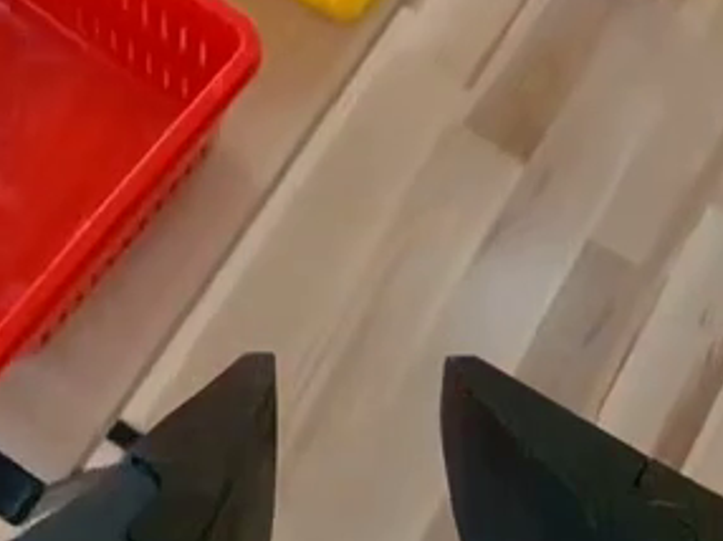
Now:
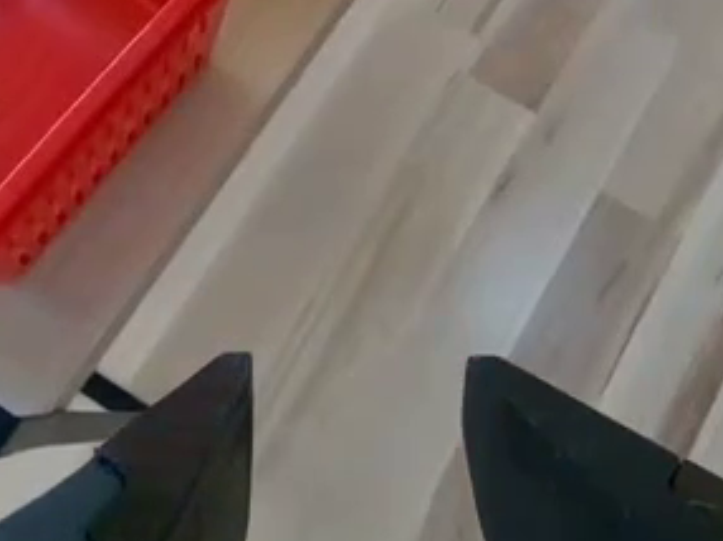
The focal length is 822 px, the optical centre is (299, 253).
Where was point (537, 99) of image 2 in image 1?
[529, 150]
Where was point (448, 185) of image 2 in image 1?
[443, 234]
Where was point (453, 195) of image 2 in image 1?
[448, 244]
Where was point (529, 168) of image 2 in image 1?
[520, 217]
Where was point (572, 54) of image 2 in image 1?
[562, 106]
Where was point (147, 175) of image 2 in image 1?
[158, 254]
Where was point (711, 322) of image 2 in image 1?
[693, 366]
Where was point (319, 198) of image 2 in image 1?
[320, 246]
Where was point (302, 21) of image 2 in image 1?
[300, 108]
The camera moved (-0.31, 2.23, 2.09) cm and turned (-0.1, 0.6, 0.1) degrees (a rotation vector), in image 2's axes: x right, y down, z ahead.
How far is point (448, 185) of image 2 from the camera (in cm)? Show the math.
In image 1: (443, 234)
Lens distortion: small
Corrected for the turn = (443, 234) rotated by (0.1, -0.6, -0.1) degrees = (434, 232)
Shift in y = 232 - 185 = 47 px
Pixels from centre = 232 - 253 = -21 px
Depth = (focal length * move down - pixels from centre * move ahead) / shift = (822 * 2.23 - (-21) * 2.09) / 47 = (1833.06 - (-43.89)) / 47 = 1876.95 / 47 = 39.9 cm
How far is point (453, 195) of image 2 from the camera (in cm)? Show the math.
In image 1: (448, 244)
Lens distortion: small
Corrected for the turn = (448, 244) rotated by (0.1, -0.6, -0.1) degrees = (439, 242)
Shift in y = 242 - 195 = 47 px
Pixels from centre = 242 - 253 = -11 px
Depth = (focal length * move down - pixels from centre * move ahead) / shift = (822 * 2.23 - (-11) * 2.09) / 47 = (1833.06 - (-22.99)) / 47 = 1856.05 / 47 = 39.5 cm
